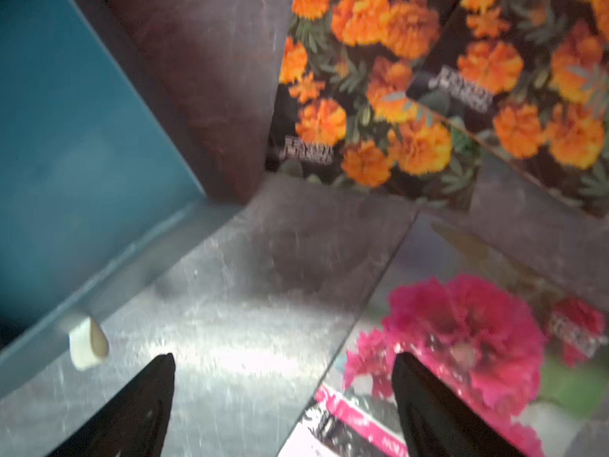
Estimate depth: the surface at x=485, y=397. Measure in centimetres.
14.1 centimetres, roughly.
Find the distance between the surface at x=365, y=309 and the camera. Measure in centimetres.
Depth: 14.6 centimetres.
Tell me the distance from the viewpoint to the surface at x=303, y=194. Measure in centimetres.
Its depth is about 14.5 centimetres.
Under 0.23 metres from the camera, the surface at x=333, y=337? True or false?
True
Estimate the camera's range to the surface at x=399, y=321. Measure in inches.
It's roughly 5.7 inches from the lens.
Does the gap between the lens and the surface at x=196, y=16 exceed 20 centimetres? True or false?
False
